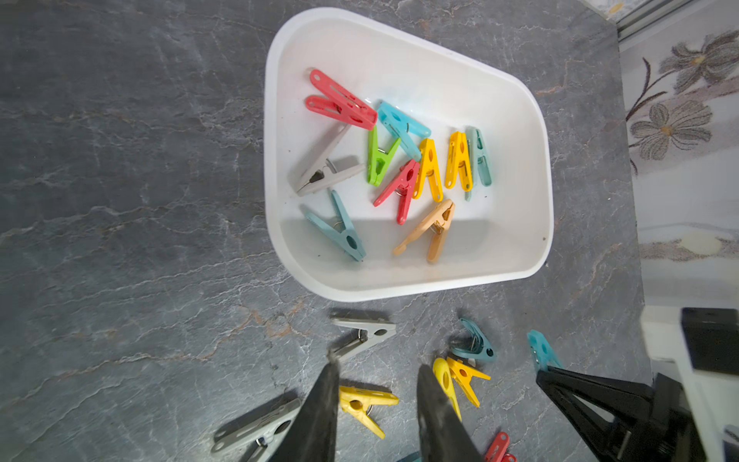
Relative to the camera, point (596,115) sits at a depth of 42.4 cm.
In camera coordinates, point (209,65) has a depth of 17.8 cm.
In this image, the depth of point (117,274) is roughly 14.9 cm.
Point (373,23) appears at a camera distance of 16.3 cm.
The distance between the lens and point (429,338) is 24.4 cm.
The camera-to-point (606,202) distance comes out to 41.7 cm.
